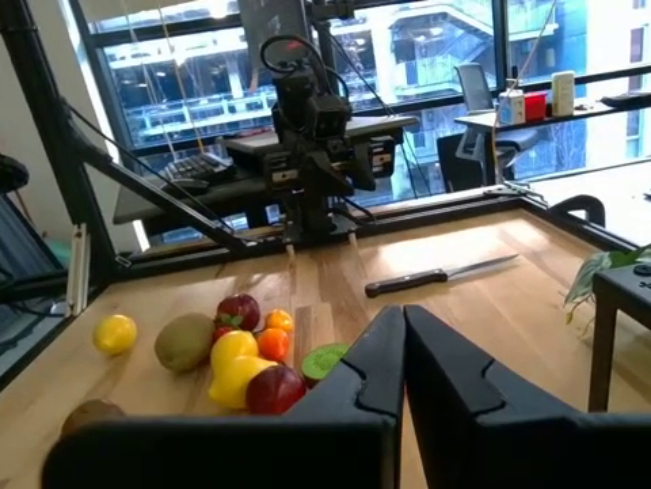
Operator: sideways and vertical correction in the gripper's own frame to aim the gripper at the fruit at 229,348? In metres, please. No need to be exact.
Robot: 0.14 to the left, 0.18 down
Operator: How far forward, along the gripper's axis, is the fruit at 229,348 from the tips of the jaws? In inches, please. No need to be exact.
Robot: 10
